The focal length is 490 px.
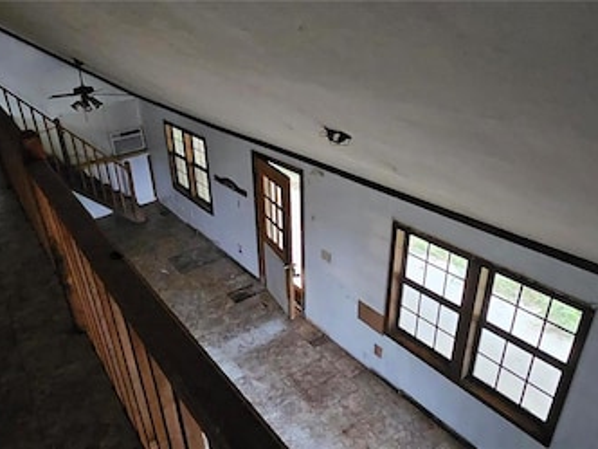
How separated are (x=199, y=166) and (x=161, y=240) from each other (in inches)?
56.6

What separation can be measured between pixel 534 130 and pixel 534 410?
127 inches

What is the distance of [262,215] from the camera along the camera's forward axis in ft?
19.9

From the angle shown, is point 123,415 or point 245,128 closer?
point 123,415

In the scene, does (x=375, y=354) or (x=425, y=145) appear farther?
(x=375, y=354)

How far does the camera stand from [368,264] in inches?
183

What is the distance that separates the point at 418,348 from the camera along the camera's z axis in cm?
456

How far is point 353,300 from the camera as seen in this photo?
503 cm

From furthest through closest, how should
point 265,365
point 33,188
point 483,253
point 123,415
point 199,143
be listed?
point 199,143
point 265,365
point 483,253
point 33,188
point 123,415

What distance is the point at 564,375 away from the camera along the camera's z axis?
11.6 feet

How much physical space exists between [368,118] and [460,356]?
9.33 feet

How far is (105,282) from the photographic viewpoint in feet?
3.05

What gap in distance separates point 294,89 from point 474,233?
2.16 meters

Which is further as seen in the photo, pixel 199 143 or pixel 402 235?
pixel 199 143

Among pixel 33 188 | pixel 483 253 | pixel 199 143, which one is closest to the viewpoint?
pixel 33 188

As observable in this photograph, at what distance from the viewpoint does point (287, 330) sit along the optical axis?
5.81m

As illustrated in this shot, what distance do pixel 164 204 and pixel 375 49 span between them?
7785mm

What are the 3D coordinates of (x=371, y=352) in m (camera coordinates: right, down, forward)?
(0.73, 1.31, 5.08)

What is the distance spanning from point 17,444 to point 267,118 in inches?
93.8

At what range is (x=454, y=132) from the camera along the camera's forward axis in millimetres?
1684

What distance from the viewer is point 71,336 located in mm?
1979

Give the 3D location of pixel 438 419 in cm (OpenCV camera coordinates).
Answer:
(126, 179, 460)

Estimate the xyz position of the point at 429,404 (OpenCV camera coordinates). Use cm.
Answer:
(119, 167, 463)
